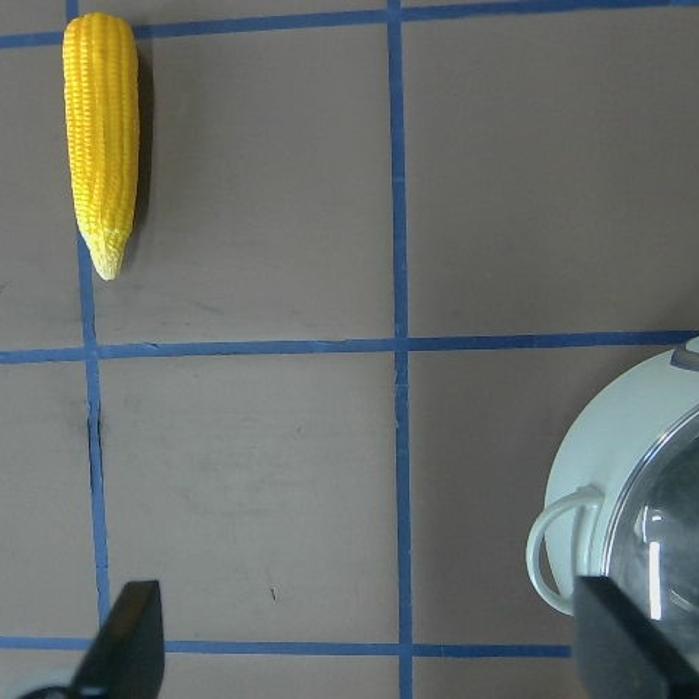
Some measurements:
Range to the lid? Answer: ~43.3 cm
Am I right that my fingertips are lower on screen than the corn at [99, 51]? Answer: yes
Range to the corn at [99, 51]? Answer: ~46.2 cm
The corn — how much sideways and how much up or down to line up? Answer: left 15.7 cm, up 23.1 cm
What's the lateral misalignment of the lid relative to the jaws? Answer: right 23.2 cm
